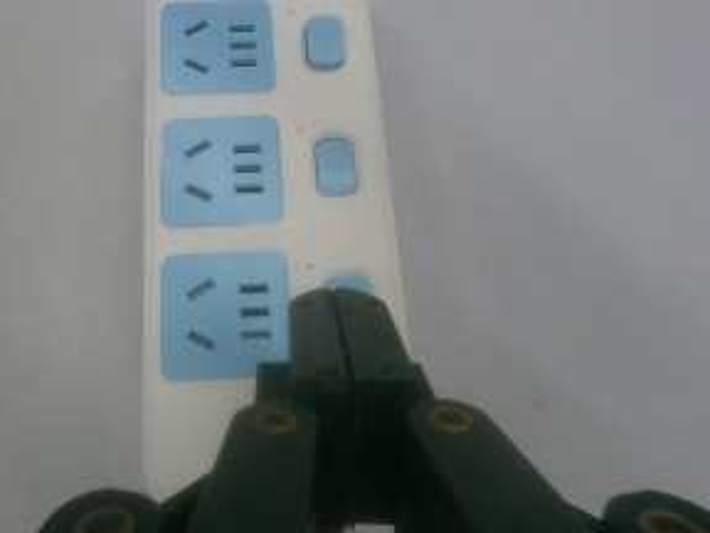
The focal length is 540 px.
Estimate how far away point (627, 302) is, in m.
0.180
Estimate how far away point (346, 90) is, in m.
0.162
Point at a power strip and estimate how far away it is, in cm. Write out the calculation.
Position in the image: (269, 215)
Edges: (146, 249), (395, 249)
Span in pixels = 395 − 146 = 249 px
Real span ≈ 6.9 cm
Distance from the camera = focal length × real span ÷ span in pixels = 540 × 6.9 ÷ 249 = 15.0 cm
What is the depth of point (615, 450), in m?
0.168
